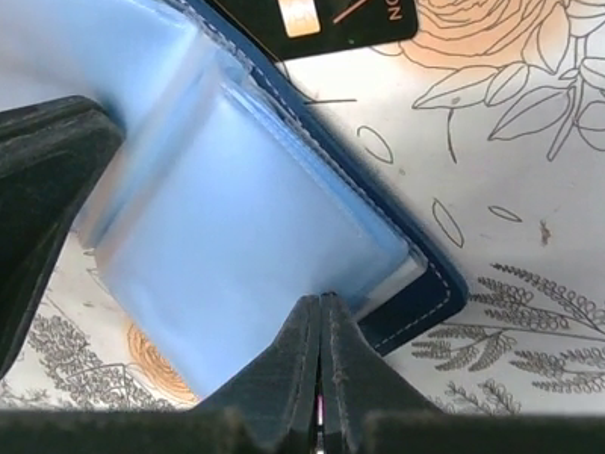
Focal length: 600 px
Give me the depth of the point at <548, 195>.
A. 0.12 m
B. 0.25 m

A.

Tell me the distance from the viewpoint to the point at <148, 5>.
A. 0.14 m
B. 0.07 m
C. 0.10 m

A.

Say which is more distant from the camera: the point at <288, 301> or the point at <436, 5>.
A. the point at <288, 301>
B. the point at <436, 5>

A.

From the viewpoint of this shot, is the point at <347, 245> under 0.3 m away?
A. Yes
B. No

A.

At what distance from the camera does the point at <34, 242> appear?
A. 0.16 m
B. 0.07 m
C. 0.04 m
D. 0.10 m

A.

